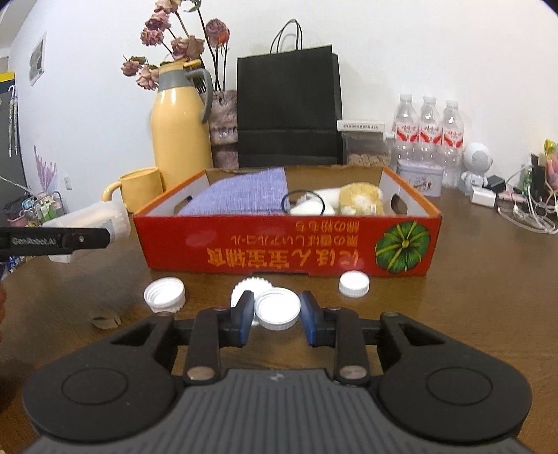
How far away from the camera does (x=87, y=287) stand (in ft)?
0.833

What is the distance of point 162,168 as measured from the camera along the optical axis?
0.530m

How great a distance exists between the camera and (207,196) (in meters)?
0.329

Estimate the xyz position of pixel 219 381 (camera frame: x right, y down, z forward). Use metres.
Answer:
(-0.014, 0.035, 0.053)

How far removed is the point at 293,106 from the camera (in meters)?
0.547

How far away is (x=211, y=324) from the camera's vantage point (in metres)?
0.084

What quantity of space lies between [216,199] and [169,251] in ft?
0.290

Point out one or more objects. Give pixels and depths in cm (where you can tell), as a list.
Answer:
- wide scalloped cap [253, 285]
- small cap [354, 284]: 23.4 cm
- upturned cap [165, 294]: 22.3 cm

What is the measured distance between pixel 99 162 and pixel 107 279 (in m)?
1.088

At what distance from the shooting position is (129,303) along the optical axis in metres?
0.232

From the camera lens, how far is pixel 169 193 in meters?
0.334

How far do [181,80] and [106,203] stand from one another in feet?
1.315

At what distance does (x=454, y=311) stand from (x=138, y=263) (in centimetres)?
36.5

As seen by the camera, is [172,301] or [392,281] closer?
[172,301]

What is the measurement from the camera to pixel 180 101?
1.589 ft

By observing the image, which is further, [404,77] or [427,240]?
[404,77]

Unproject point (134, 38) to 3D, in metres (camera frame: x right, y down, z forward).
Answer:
(-0.571, -0.776, 0.695)

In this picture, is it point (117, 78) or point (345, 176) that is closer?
point (345, 176)
